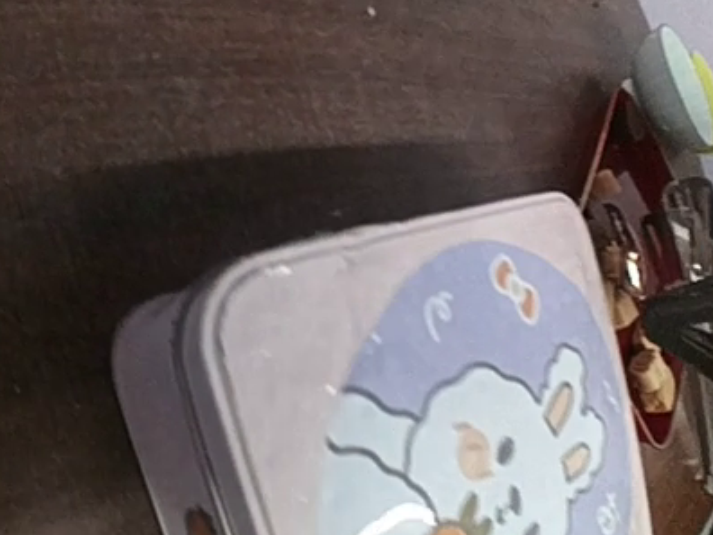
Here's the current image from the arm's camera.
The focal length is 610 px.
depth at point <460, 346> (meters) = 0.168
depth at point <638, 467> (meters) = 0.234
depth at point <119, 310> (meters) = 0.167
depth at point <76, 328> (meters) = 0.157
